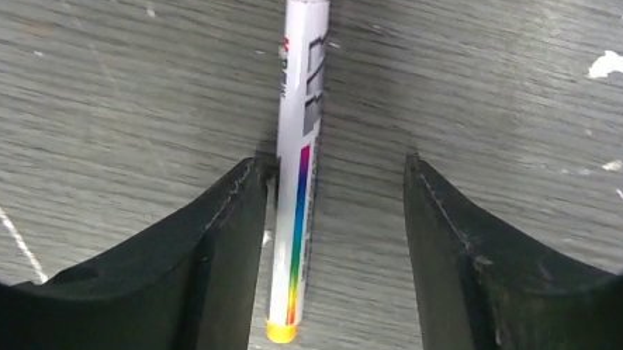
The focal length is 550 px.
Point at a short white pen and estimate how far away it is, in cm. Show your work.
Pixel: (304, 47)
Edge pixels: (280, 91), (322, 94)
Size in pixels = √((322 - 280)² + (94 - 91)²) = 42 px
Actual size ≈ 1.1 cm
Distance = focal length · actual size / size in pixels = 550 · 1.1 / 42 = 14.4 cm
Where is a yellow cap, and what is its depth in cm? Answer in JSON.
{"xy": [279, 333], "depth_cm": 16.1}
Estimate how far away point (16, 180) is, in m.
0.156
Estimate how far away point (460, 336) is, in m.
0.075
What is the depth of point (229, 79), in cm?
14.4
